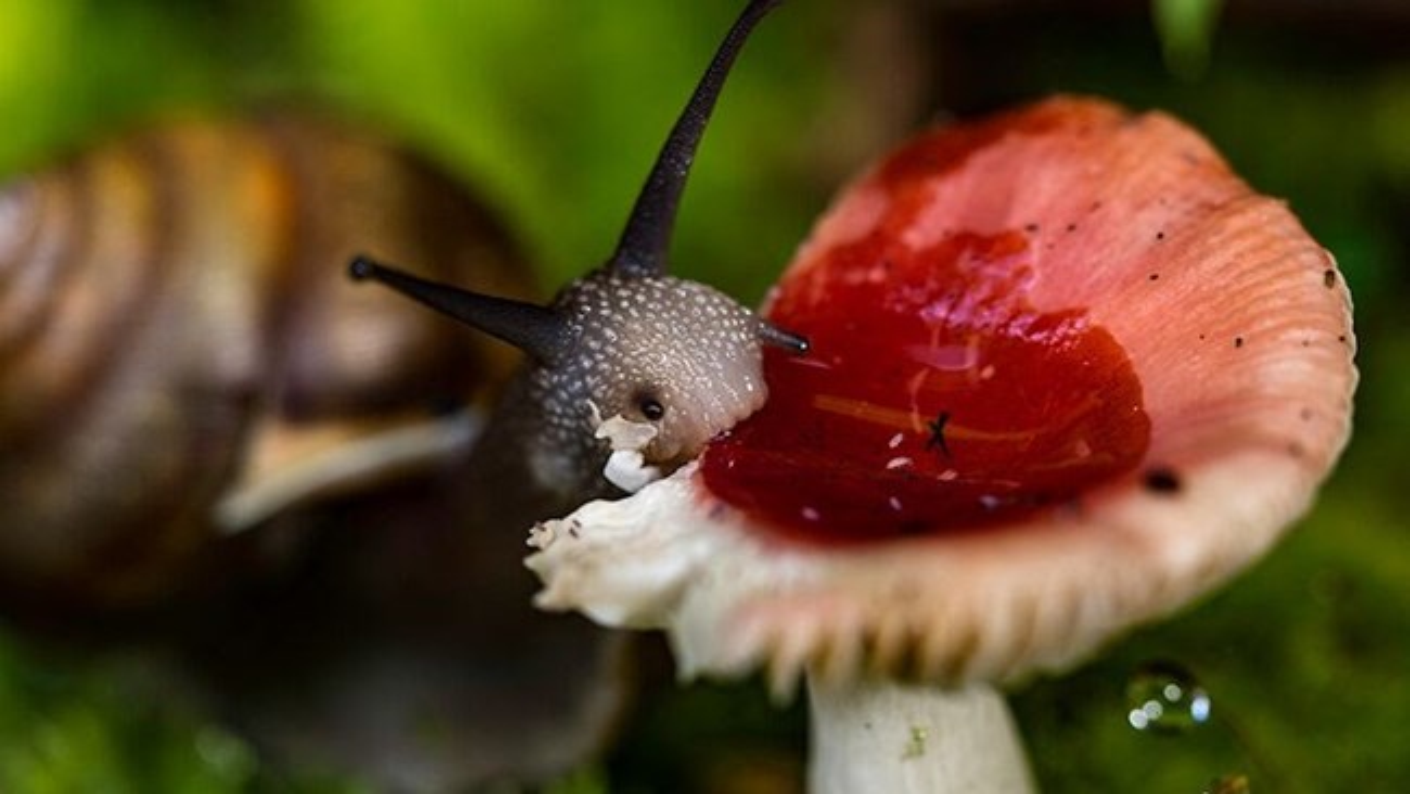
Query: Find which of the red mushroom cap at pixel <998, 417> and the water droplet at pixel <1165, 699> lies farther from the camera.
Result: the water droplet
Query: Length of the red mushroom cap at pixel <998, 417>? (in cm) Roughly is fine.
Result: 4 cm
Query: The red mushroom cap at pixel <998, 417> to the water droplet at pixel <1165, 699>, how far? (in cm) Roughly is fine.
Result: 3 cm
